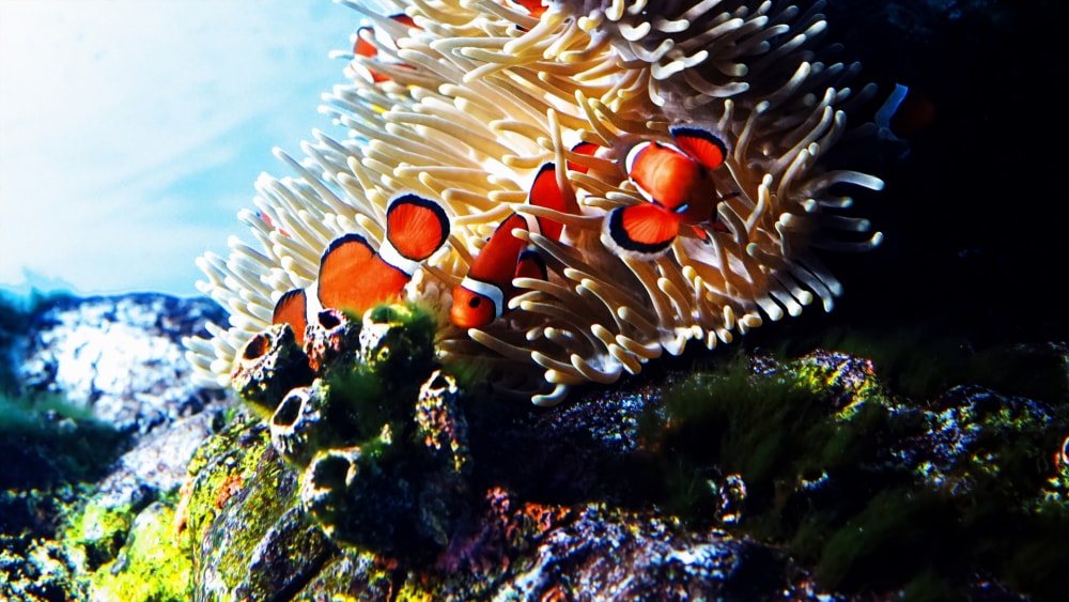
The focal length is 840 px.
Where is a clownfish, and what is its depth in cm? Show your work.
Pixel: (368, 265)
Opposite edges: (274, 323), (445, 212)
Apparent size = sqrt((445 - 274)^2 + (323 - 212)^2) = 204 px
True size: about 8.4 cm
Distance = focal length * true size / apparent size = 840 * 8.4 / 204 = 34.6 cm
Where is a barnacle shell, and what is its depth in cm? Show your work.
Pixel: (269, 368)
Opposite edges: (248, 402), (292, 330)
Apparent size = sqrt((292 - 248)^2 + (402 - 330)^2) = 84 px
True size: about 3.2 cm
Distance = focal length * true size / apparent size = 840 * 3.2 / 84 = 32.0 cm
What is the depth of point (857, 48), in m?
0.38
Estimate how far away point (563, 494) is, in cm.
28.0
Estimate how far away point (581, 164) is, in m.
0.34
